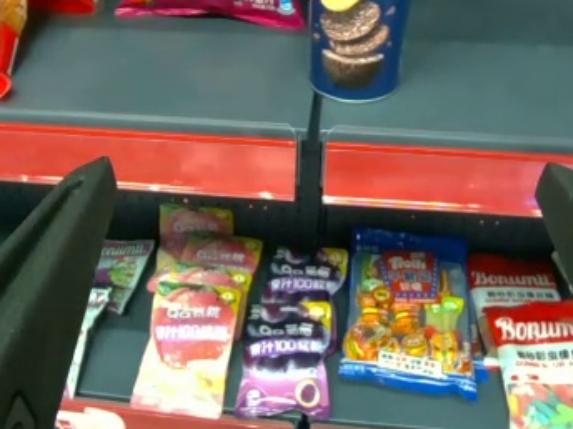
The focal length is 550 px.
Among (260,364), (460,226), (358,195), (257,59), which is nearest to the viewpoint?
(358,195)

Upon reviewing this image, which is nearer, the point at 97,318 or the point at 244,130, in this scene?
the point at 244,130

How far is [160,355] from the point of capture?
682mm

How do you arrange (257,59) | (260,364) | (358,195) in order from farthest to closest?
(260,364) > (257,59) > (358,195)

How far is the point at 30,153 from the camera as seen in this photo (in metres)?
0.377

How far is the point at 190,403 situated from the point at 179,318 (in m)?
0.105

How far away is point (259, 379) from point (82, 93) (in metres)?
0.407

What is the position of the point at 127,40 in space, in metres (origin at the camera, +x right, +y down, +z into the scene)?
(-0.132, -0.146, 0.458)

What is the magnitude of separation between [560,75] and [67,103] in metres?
0.360

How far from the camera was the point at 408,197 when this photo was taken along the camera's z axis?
1.159 feet

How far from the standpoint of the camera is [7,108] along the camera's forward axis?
0.380 metres

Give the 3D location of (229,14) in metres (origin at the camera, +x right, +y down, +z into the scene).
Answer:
(-0.049, -0.176, 0.479)

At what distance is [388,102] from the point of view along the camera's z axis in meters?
0.379

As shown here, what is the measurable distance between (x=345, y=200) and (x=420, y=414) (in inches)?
15.44

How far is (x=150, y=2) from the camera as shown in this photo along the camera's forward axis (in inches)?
19.09

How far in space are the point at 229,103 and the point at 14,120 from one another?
0.148 m

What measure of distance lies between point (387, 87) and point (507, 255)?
51.4 cm

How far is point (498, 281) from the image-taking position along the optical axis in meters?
0.746

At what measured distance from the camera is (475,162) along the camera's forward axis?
0.341 meters

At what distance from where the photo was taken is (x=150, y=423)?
0.651m

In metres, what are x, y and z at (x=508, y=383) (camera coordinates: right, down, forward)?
(0.266, 0.201, 0.658)

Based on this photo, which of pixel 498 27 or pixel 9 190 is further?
pixel 9 190
